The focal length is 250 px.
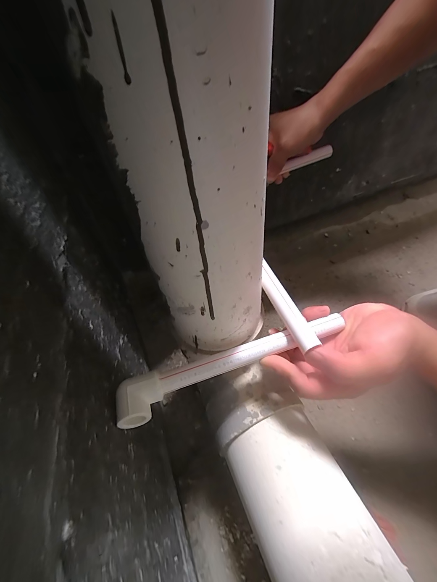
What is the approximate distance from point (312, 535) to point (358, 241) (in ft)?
2.216

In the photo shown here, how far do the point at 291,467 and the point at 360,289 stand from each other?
477mm

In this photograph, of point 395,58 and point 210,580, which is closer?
point 210,580

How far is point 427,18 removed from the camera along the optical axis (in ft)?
1.042

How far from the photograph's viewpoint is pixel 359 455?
0.370 meters

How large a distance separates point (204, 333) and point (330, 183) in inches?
23.51

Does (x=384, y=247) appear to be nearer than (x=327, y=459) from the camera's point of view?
No

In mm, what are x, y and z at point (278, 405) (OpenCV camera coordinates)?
(67, 127, 275)

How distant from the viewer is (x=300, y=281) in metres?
0.622

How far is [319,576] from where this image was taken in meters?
0.189

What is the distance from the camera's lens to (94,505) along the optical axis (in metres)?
0.143

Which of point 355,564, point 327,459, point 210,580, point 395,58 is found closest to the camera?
point 355,564

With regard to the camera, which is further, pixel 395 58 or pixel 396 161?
pixel 396 161

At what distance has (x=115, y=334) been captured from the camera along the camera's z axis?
0.322 m

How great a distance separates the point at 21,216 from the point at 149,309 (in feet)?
1.376

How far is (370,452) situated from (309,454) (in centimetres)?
20.5

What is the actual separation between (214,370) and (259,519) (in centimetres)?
14.5

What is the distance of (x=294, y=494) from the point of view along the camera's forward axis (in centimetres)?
22.2

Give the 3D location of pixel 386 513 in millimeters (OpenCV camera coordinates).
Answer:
(219, 291, 323)

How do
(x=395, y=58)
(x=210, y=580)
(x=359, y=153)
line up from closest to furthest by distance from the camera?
(x=210, y=580)
(x=395, y=58)
(x=359, y=153)

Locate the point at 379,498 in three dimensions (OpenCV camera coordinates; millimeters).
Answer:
(219, 281, 335)

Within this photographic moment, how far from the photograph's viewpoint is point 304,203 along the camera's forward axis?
65.0cm

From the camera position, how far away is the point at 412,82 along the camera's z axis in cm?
55.4
